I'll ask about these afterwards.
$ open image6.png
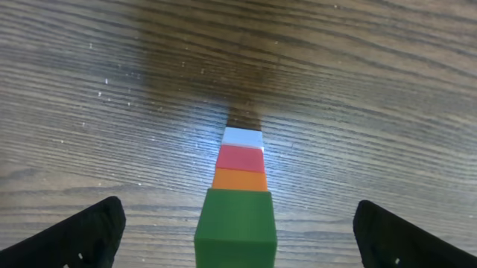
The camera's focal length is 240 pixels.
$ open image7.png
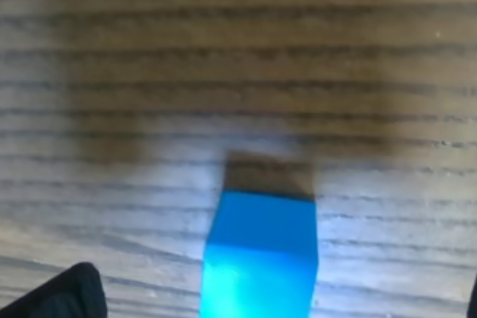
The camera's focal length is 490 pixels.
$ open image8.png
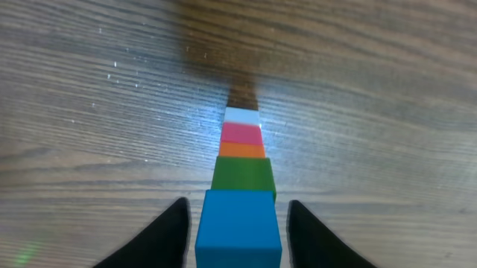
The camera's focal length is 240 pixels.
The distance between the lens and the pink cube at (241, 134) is 14.4 centimeters.
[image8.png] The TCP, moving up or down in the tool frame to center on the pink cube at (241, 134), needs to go 0.7 centimeters up.
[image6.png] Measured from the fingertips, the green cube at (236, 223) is 1.0 centimeters away.
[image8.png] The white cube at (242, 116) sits 17.2 centimeters from the camera.
